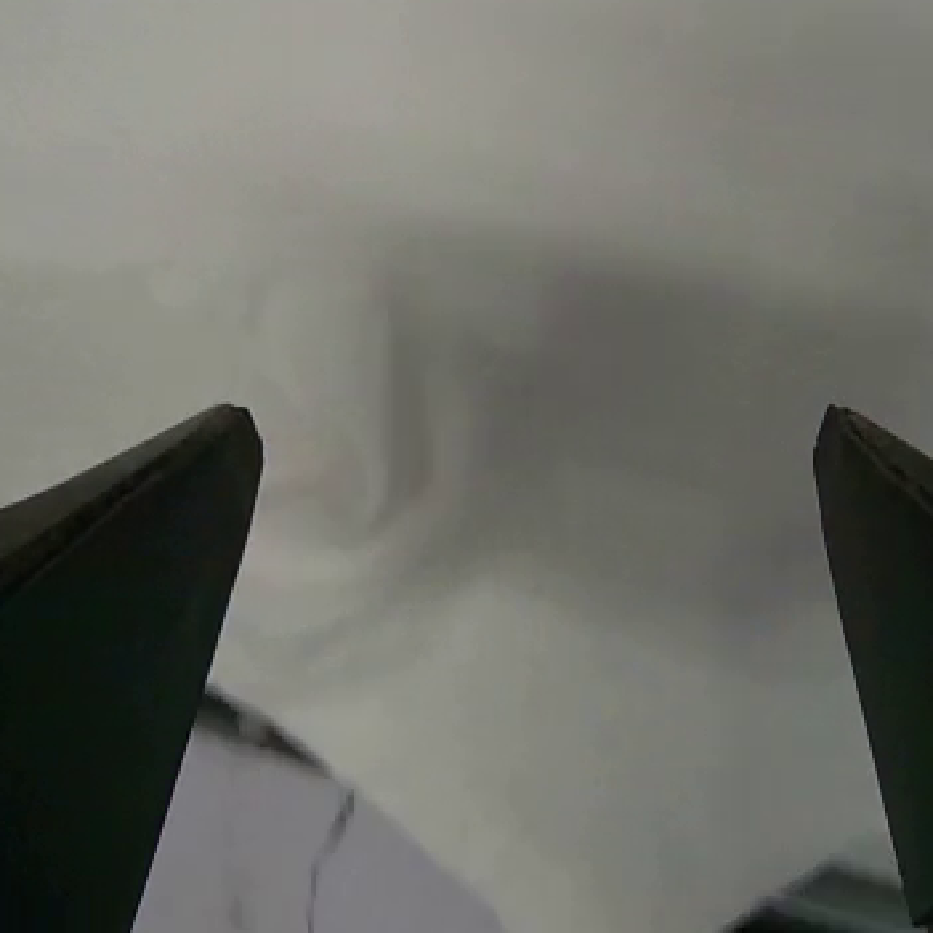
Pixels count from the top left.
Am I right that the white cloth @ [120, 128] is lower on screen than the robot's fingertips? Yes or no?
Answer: no
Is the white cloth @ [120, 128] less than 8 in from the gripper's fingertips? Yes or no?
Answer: yes
